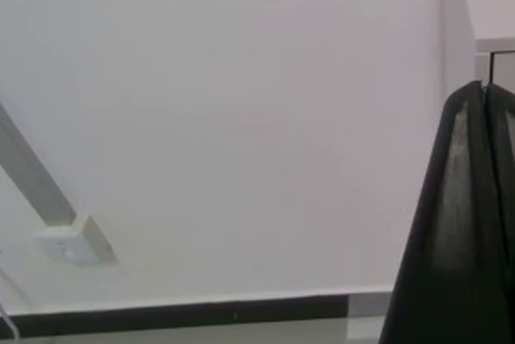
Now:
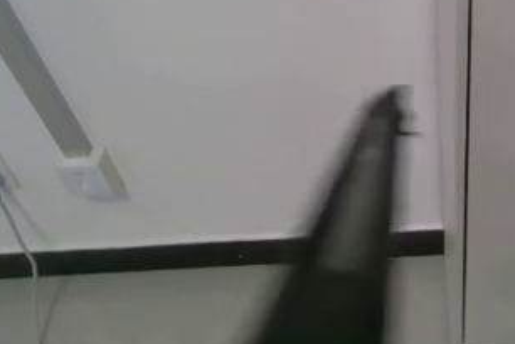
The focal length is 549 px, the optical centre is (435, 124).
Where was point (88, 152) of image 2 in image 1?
[71, 221]
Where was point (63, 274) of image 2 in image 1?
[48, 334]
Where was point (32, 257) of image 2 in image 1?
[11, 320]
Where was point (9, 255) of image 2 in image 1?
out of view
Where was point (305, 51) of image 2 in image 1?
[302, 119]
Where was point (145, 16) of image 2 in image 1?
[129, 86]
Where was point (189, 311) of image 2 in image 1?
out of view
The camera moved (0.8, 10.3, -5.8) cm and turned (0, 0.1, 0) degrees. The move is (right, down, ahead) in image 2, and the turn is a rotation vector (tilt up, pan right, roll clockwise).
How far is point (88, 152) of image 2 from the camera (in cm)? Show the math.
In image 1: (71, 221)
Lens distortion: small
Without the rotation = (71, 221) rotated by (0, -0.1, 0) degrees = (70, 221)
Shift in y = 221 - 152 = 69 px
Pixels from centre = 221 - 124 = 97 px
Depth = (focal length * move down - pixels from centre * move ahead) / shift = (549 * 10.3 - 97 * (-5.8)) / 69 = (5654.7 - (-562.6)) / 69 = 6217.3 / 69 = 90.1 cm
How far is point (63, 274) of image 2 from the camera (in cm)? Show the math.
In image 1: (48, 334)
Lens distortion: too large to triangulate
Depth: about 108.9 cm
